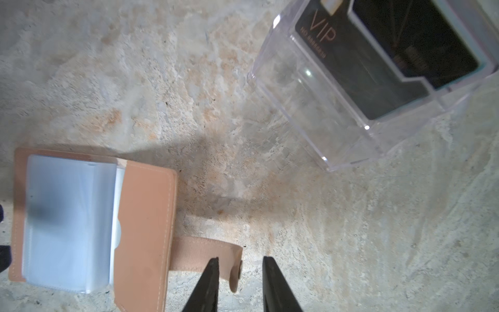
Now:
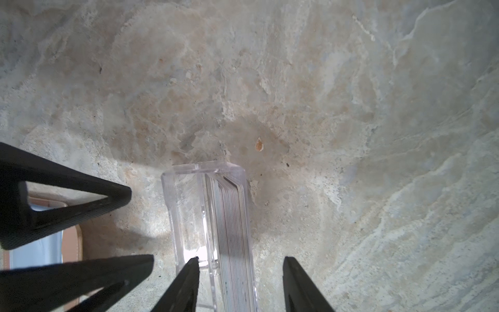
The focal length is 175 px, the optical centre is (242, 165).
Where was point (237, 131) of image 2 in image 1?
hidden
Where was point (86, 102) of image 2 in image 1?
[153, 23]
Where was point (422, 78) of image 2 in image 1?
out of view
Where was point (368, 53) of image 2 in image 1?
out of view
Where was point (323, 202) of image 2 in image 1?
[435, 140]
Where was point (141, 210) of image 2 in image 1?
[223, 161]
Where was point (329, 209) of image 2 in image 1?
[440, 148]
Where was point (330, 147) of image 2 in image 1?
hidden
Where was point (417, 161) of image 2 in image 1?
out of view
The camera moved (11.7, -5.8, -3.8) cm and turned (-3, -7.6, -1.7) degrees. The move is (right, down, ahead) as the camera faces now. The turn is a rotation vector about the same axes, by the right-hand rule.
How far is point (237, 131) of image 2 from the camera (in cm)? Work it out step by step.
Same point in image 1: hidden, so can't triangulate
Depth ≈ 17.5 cm
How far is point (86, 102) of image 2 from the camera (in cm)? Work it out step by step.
Same point in image 1: (153, 23)
Lens distortion: small, but non-square pixels can throw off triangulation
Depth ≈ 18.9 cm
